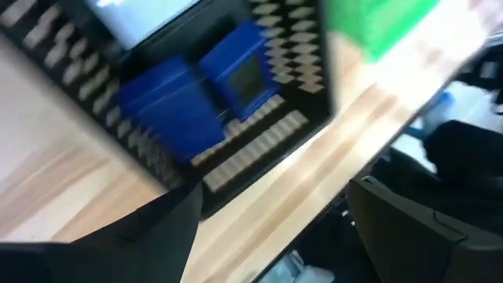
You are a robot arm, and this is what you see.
Query: The distance from the gripper fingertips to the black slotted plastic basket at 273,137 is what in centimeters?
Result: 5.5
